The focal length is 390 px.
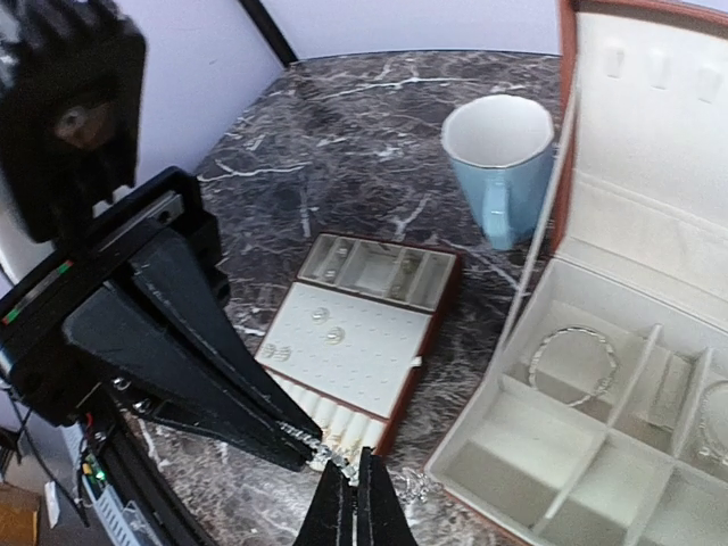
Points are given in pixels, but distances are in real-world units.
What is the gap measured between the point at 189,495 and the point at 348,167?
42.0 centimetres

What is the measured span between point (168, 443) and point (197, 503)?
83mm

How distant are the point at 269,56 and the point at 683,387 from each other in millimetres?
910

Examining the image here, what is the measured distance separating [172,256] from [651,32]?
22.6 cm

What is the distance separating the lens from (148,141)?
0.634m

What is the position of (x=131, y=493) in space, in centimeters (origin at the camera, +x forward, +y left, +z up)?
(35.6, 26.0, -25.7)

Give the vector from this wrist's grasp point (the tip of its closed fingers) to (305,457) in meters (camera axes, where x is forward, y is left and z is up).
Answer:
(0.010, 0.014, -0.001)

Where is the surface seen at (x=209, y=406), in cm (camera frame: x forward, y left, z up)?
(9.5, 3.8, -3.5)

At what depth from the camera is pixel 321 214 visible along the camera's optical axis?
0.453 meters

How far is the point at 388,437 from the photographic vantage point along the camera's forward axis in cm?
27.4

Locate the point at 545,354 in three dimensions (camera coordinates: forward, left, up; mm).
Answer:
(263, -144, -60)

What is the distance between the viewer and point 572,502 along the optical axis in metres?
0.205

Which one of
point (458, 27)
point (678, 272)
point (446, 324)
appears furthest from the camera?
point (458, 27)

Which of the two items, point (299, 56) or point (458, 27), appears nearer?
point (458, 27)

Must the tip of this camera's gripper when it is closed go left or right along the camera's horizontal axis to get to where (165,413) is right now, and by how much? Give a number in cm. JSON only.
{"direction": "left", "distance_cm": 6.5}

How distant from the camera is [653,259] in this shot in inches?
8.00

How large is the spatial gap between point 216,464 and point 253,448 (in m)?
0.285

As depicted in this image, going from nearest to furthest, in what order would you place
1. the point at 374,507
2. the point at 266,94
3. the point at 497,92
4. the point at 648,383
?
the point at 374,507 → the point at 648,383 → the point at 497,92 → the point at 266,94

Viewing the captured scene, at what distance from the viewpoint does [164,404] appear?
119 millimetres

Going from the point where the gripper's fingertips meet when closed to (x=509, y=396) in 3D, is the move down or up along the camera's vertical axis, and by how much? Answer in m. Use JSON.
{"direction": "down", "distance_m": 0.038}

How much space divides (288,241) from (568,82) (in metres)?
0.350

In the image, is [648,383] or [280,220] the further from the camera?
[280,220]

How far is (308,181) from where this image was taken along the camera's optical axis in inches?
19.56

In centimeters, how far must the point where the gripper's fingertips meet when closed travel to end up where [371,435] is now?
19.3

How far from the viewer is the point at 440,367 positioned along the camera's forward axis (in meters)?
0.301

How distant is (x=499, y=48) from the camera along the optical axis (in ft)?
1.658

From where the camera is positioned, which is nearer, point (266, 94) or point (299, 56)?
point (266, 94)
